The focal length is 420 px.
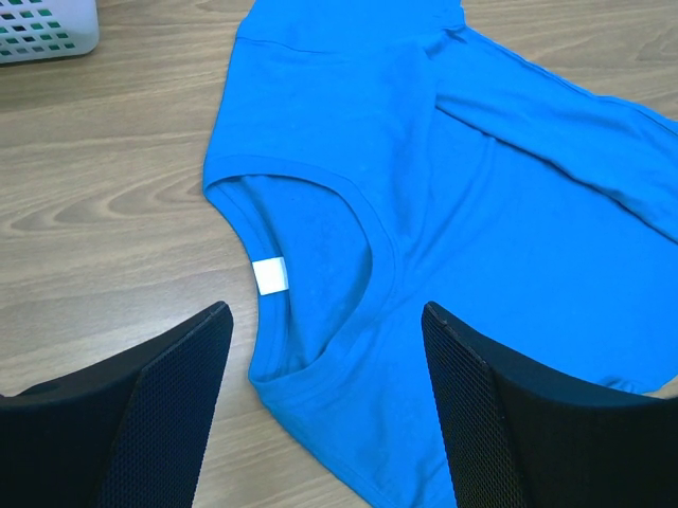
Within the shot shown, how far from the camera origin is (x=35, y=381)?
10.49 inches

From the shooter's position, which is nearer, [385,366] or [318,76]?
[385,366]

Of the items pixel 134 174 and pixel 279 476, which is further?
pixel 134 174

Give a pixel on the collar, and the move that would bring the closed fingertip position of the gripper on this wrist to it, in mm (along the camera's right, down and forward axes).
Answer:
[382,265], offset (38, -14, 173)

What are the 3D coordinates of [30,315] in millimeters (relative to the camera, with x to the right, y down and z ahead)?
(-209, 38, 275)

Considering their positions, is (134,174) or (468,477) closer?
(468,477)

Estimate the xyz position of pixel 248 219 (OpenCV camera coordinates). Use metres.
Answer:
(-0.071, -0.030, 0.316)

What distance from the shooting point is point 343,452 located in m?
0.288

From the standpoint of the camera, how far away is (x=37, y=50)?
0.299 metres

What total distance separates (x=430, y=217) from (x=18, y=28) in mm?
319

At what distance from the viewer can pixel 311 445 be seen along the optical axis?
284 mm

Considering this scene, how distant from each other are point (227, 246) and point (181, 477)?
0.726 ft

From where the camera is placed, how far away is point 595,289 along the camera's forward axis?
0.359m

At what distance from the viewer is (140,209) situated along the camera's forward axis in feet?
1.003

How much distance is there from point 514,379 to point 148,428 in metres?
0.076

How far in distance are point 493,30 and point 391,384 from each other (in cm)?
36.0

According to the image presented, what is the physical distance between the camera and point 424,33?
15.44 inches

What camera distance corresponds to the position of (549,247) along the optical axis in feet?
1.182
